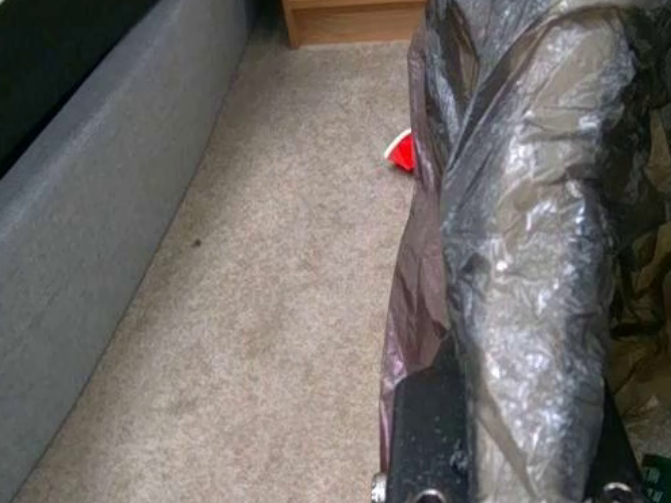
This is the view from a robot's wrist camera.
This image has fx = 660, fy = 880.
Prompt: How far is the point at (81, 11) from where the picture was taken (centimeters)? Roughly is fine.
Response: 76

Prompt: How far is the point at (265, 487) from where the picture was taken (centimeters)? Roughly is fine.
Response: 61

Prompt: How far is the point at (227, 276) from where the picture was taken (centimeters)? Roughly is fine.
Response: 81

